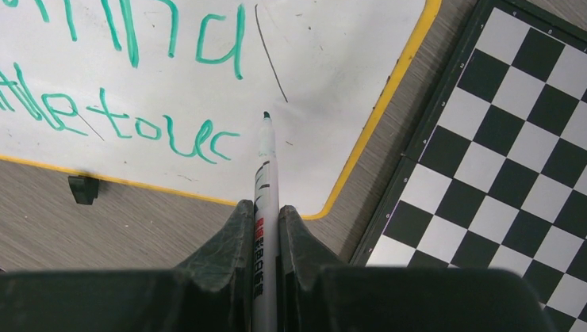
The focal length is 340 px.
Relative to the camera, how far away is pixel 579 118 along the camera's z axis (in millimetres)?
314

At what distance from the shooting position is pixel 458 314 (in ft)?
0.11

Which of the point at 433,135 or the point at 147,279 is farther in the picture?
the point at 433,135

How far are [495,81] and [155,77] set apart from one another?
27.6 centimetres

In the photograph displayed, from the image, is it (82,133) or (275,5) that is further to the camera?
(82,133)

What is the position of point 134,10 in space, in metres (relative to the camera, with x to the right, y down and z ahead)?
(-0.073, -0.071, 0.153)

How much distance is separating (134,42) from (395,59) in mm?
127

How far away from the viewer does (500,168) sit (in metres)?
0.31

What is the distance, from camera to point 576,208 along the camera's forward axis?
0.33m

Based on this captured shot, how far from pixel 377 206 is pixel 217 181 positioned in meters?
0.15

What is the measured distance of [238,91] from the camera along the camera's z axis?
0.611 feet

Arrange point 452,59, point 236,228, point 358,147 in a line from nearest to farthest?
point 236,228, point 358,147, point 452,59

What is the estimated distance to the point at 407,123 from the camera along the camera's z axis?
32.1 centimetres

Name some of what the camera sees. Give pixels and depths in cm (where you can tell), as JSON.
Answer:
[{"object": "board", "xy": [324, 40]}, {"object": "white marker", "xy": [264, 205], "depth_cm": 13.2}]

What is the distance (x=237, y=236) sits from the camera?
102mm

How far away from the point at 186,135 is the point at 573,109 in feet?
1.08

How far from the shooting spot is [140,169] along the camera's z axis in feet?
0.86

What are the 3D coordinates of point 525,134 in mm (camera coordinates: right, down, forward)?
(204, -28, 311)
